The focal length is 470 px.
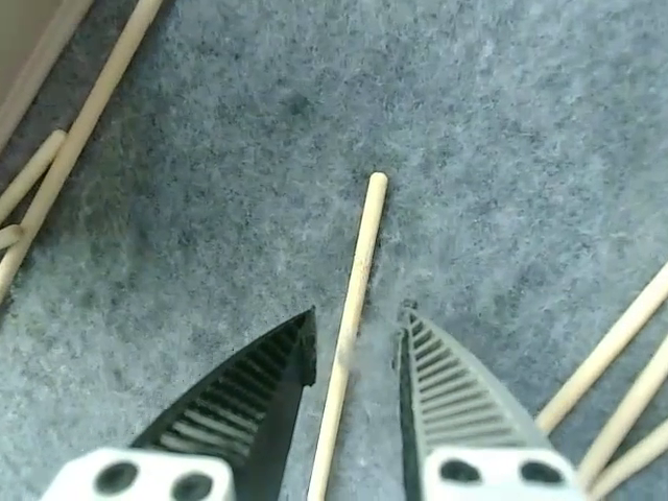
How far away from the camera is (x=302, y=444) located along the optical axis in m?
0.16

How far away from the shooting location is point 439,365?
0.11 m

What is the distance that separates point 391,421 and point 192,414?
3.31 inches

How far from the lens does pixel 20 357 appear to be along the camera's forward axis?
0.17 m

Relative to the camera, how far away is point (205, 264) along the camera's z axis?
156 mm

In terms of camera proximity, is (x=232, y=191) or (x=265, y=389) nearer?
(x=265, y=389)

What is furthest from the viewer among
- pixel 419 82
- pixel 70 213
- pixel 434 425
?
pixel 70 213

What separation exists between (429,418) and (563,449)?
0.09 metres

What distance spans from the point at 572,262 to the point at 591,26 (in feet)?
0.22

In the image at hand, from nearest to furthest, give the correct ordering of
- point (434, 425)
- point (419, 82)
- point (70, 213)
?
point (434, 425)
point (419, 82)
point (70, 213)

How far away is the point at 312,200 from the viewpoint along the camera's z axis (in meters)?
0.15

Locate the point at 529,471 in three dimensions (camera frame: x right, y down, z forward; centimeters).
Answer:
(3.1, 3.5, 7.4)

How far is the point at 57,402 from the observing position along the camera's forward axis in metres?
0.17

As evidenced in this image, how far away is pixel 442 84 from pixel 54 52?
0.408ft

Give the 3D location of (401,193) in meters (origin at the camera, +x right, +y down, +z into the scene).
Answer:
(0.021, -0.017, 0.145)

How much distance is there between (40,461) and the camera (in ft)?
0.58

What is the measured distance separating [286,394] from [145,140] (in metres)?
0.10

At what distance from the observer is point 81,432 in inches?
6.81

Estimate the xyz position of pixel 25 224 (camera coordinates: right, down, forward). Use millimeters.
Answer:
(-104, -8, 160)

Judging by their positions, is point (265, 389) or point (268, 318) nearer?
point (265, 389)

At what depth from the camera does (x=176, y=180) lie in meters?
0.15

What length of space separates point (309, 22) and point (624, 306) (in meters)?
0.13

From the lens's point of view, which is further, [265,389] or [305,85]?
[305,85]
